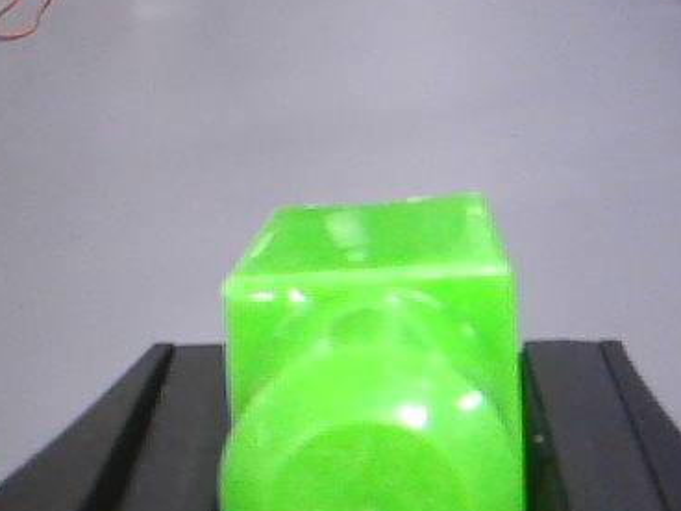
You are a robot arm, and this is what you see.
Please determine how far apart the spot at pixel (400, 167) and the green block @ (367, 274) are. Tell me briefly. About 1.70 m.
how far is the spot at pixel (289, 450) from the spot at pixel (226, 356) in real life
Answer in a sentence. I'd say 0.02 m.
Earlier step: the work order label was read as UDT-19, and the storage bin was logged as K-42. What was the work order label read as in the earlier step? UDT-19
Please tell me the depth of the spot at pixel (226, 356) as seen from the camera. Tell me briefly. 0.10 m from the camera.
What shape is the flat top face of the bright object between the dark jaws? Four-sided, roughly rectangular
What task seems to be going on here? Gripping or handling a green object
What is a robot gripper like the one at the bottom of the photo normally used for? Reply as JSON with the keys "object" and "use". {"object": "robot gripper", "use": "grasping and holding objects"}
